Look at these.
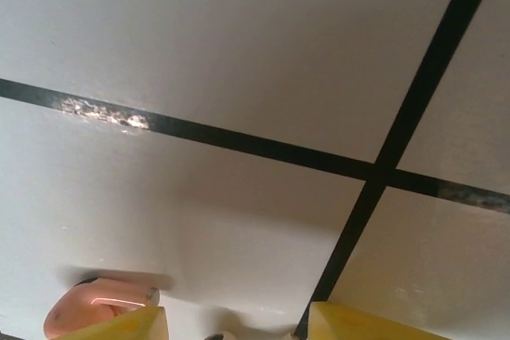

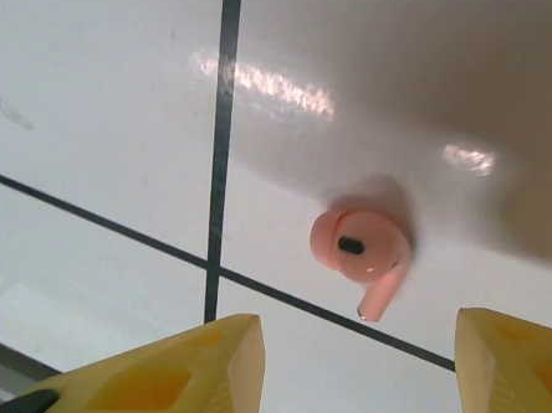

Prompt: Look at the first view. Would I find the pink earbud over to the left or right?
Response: Left

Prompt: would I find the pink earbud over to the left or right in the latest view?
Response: Right

